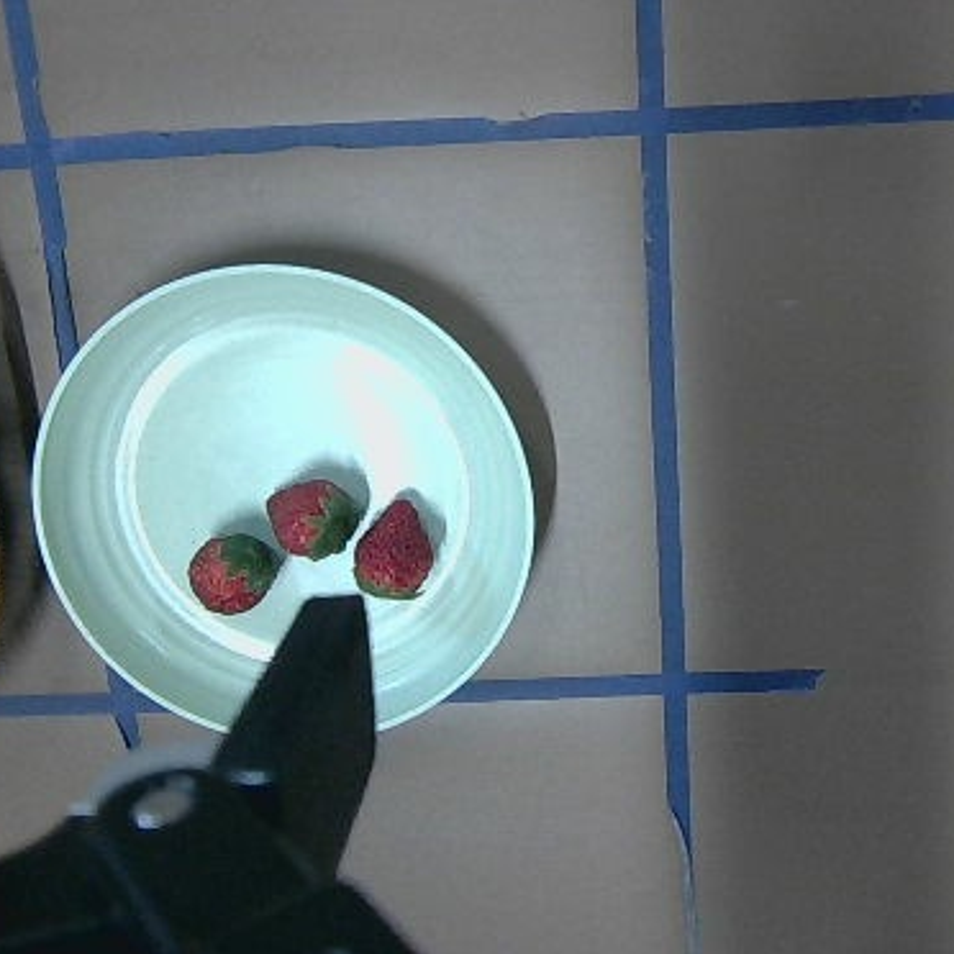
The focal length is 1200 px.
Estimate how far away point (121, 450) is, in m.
0.475
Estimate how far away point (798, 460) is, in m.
0.487
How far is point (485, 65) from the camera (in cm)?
45.3
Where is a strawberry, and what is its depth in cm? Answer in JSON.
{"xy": [396, 547], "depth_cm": 47.0}
